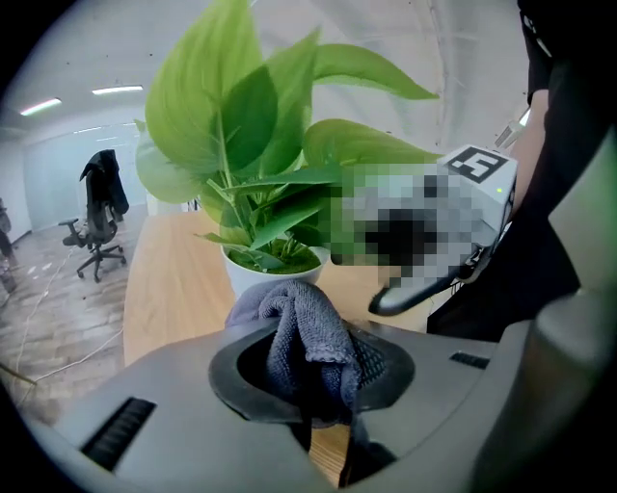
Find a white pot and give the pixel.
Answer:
(245, 273)

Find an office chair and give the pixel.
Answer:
(96, 231)

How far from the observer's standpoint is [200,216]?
1.604ft

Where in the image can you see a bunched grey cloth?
[301, 331]
